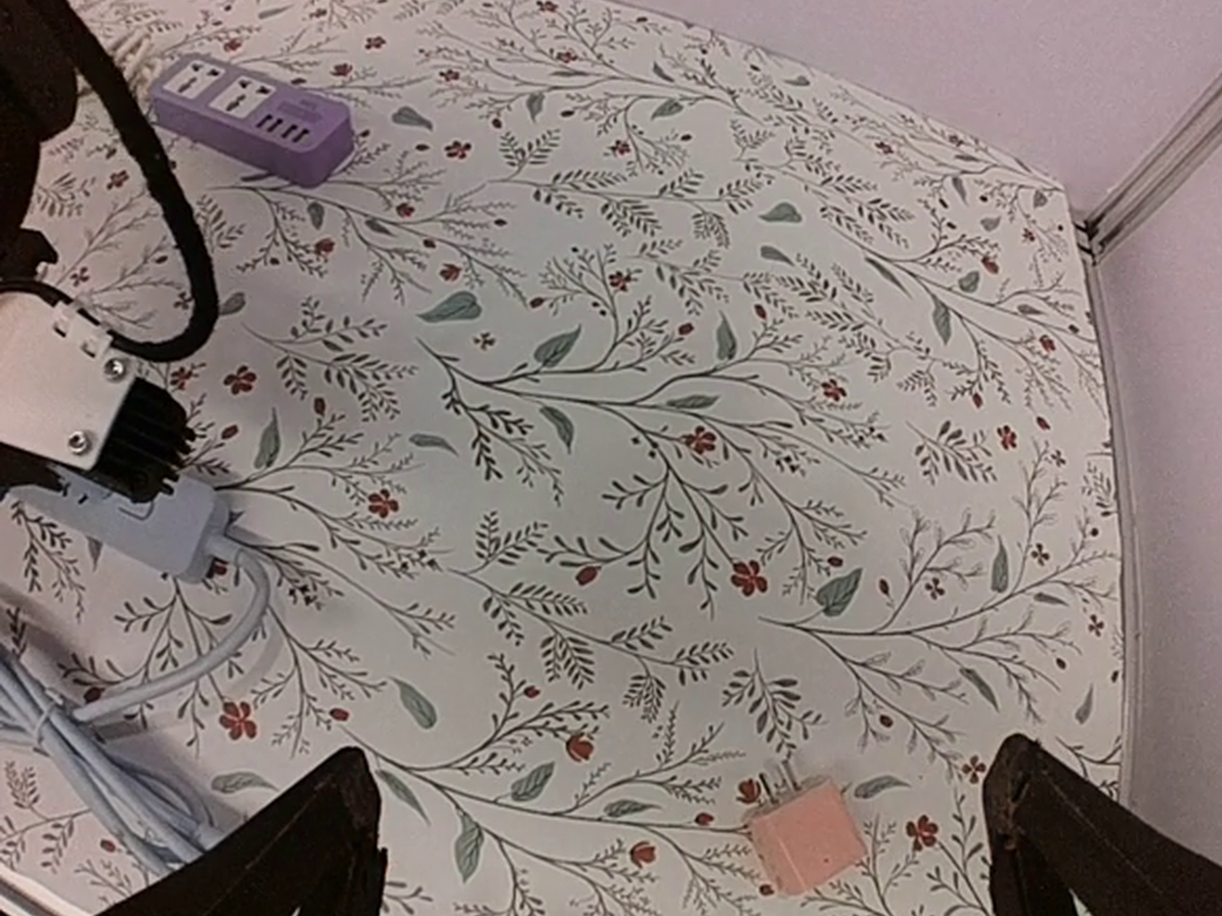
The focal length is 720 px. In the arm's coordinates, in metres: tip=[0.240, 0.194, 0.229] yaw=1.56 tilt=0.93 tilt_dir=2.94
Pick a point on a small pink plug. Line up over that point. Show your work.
Small pink plug: at (808, 839)
Spot straight below the gripper: (562, 773)
Error right in the image ≈ 0.102 m
Error up in the image ≈ -0.033 m
Image right, in the arm's axes = (cos(yaw), sin(yaw)) = (cos(1.56), sin(1.56)) = (0.011, 1.000)
Image up, in the arm's axes = (-sin(yaw), cos(yaw)) = (-1.000, 0.011)
Move = error right × image right + error up × image up = 0.102 × (0.011, 1.000) + (-0.033) × (-1.000, 0.011) = (0.034, 0.102) m
Goal = tip + move = (0.240, 0.194) + (0.034, 0.102) = (0.274, 0.296) m
Length of the move = √(0.034² + 0.102²) = 0.108 m
Lined up before the move (within 0.02 m)? 0.108 ≥ 0.02, so no
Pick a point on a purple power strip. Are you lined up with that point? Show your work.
Purple power strip: at (290, 131)
Spot straight below the gripper: (562, 773)
Error right in the image ≈ -0.188 m
Error up in the image ≈ 0.330 m
Image right, in the arm's axes = (cos(yaw), sin(yaw)) = (cos(1.56), sin(1.56)) = (0.011, 1.000)
Image up, in the arm's axes = (-sin(yaw), cos(yaw)) = (-1.000, 0.011)
Move = error right × image right + error up × image up = -0.188 × (0.011, 1.000) + 0.330 × (-1.000, 0.011) = (-0.332, -0.184) m
Goal = tip + move = (0.240, 0.194) + (-0.332, -0.184) = (-0.092, 0.010) m
Length of the move = √((-0.332)² + (-0.184)²) = 0.380 m
Lined up (within 0.02 m)? 0.380 ≥ 0.02, so no
